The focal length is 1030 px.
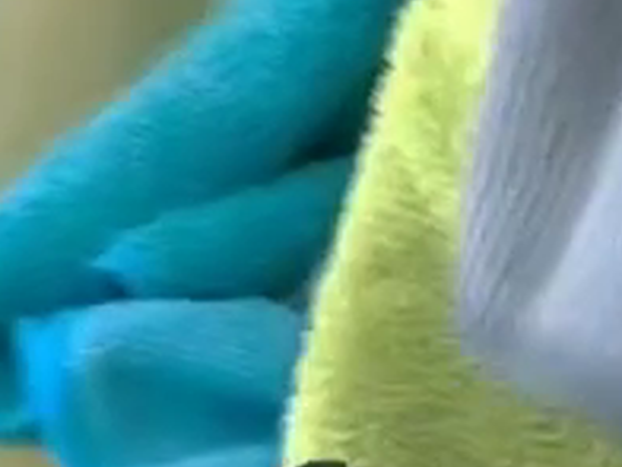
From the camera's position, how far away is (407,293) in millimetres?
125

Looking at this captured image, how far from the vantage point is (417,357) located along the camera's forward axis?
0.408ft

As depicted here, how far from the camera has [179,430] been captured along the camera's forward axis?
19.1cm

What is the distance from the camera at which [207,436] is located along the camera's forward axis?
18.9 cm

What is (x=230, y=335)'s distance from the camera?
0.627 feet

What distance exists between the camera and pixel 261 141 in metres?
0.212

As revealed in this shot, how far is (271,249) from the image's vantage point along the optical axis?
0.669ft

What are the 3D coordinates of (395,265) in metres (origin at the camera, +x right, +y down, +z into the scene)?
(0.010, 0.004, 0.126)

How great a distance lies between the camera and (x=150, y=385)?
191 mm

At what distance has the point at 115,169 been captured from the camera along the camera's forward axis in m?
0.213
